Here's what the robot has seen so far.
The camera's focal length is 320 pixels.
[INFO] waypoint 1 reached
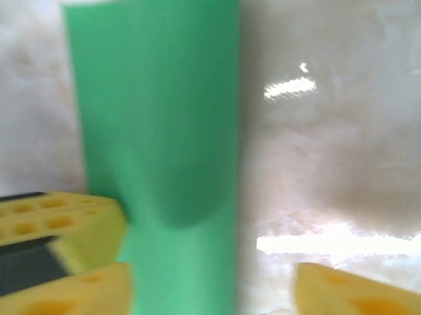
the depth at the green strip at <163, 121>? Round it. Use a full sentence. From the lens, the green strip at <163, 121> is about 4 inches away.
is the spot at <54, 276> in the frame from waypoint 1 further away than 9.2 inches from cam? no
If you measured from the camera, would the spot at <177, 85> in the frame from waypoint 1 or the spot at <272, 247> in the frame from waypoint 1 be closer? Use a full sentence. In the comparison between the spot at <177, 85> in the frame from waypoint 1 and the spot at <272, 247> in the frame from waypoint 1, the closer to the camera is the spot at <177, 85> in the frame from waypoint 1.
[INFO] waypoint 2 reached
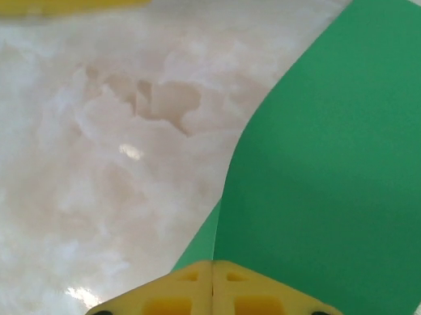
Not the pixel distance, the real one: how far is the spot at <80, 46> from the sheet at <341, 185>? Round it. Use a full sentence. The spot at <80, 46> and the sheet at <341, 185> sit about 7 inches from each other.
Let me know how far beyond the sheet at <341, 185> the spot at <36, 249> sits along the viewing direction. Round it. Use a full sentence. Relative to the camera, the spot at <36, 249> is deeper than the sheet at <341, 185> by 1 inch.
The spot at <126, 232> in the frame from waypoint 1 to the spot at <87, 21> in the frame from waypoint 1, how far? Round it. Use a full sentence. Going straight from the spot at <126, 232> in the frame from waypoint 1 to the spot at <87, 21> in the frame from waypoint 1 covers 4 inches.
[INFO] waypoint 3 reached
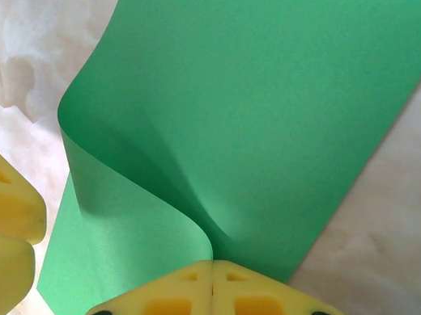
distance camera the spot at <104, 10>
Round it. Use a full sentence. The spot at <104, 10> sits 4 inches from the camera.
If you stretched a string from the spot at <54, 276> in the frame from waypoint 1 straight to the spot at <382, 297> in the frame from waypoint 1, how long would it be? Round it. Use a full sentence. From the spot at <54, 276> in the frame from waypoint 1 to the spot at <382, 297> in the frame from waypoint 1 it is 4 inches.
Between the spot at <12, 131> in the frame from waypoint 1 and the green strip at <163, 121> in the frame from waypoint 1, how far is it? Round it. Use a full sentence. Taking depth into account, the green strip at <163, 121> in the frame from waypoint 1 and the spot at <12, 131> in the frame from waypoint 1 are 4 inches apart.
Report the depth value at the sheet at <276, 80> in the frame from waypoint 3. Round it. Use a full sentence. The camera's distance to the sheet at <276, 80> in the frame from waypoint 3 comes out to 3 inches.
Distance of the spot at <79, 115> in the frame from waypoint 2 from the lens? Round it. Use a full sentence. The spot at <79, 115> in the frame from waypoint 2 appears at a camera distance of 7 inches.
